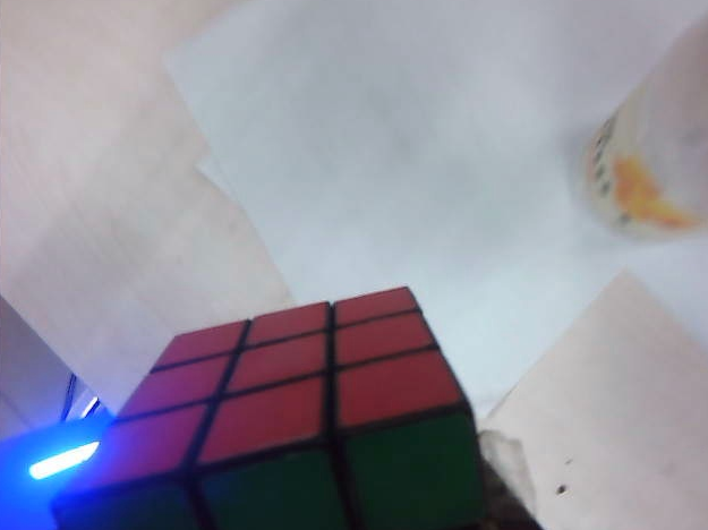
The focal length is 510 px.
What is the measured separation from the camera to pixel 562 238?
25.7 centimetres

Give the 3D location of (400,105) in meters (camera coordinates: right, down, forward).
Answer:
(0.025, -0.085, 0.276)

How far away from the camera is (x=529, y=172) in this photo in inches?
10.26

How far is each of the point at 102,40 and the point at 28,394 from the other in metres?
1.41

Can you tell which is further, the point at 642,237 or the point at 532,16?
the point at 532,16

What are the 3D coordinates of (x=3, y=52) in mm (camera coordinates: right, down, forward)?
(-226, -137, 334)

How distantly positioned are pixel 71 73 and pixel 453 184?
9.65 inches

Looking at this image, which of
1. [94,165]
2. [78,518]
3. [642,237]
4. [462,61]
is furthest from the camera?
[94,165]

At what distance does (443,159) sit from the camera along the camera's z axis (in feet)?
0.89

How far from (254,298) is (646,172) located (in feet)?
0.68

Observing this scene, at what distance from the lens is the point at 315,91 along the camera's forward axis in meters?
0.29

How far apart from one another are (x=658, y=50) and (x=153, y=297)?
11.87 inches

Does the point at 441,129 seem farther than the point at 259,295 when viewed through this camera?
No

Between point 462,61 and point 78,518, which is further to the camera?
point 462,61

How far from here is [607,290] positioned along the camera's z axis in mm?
252

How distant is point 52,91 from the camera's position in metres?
0.33

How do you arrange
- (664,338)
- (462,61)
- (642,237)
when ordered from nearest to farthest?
1. (642,237)
2. (664,338)
3. (462,61)

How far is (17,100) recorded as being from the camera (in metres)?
0.33

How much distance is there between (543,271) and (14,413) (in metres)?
1.61

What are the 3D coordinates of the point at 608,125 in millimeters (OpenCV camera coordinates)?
(97, -53, 196)

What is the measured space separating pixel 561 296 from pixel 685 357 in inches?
2.47

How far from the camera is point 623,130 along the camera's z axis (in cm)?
16.5

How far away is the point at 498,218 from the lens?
0.866 feet
